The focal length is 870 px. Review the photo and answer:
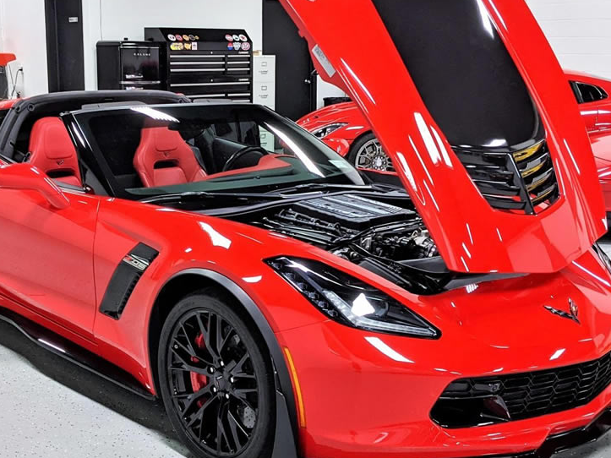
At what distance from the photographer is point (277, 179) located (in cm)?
348

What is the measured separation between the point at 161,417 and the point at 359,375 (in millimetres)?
1066

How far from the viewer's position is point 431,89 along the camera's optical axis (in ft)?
9.31

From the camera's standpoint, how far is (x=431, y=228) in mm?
2548

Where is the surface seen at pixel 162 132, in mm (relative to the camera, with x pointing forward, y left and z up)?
(3434, 569, 385)

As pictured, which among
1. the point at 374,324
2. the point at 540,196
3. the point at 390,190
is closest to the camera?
the point at 374,324

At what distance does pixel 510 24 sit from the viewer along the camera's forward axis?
10.7 feet

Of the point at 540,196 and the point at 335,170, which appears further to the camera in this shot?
the point at 335,170

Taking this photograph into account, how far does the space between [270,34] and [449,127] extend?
9.58 metres

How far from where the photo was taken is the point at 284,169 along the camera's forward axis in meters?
3.56

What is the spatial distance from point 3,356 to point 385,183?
1.80m

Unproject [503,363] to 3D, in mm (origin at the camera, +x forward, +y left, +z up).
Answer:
(2326, -524, -358)

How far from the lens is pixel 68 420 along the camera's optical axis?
303 centimetres

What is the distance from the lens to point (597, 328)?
256 centimetres

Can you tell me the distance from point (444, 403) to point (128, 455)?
42.0 inches

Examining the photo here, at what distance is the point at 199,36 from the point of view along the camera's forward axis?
10434 mm

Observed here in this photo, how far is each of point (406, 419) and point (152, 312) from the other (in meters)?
0.89

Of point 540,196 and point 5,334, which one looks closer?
point 540,196

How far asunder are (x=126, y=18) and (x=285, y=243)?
8141 mm

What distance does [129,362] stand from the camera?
9.55 feet

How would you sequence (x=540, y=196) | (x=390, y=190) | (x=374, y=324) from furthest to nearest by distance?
(x=390, y=190)
(x=540, y=196)
(x=374, y=324)

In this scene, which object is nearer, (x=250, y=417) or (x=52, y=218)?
(x=250, y=417)

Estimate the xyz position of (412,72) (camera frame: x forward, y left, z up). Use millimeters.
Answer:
(2815, -344, 505)
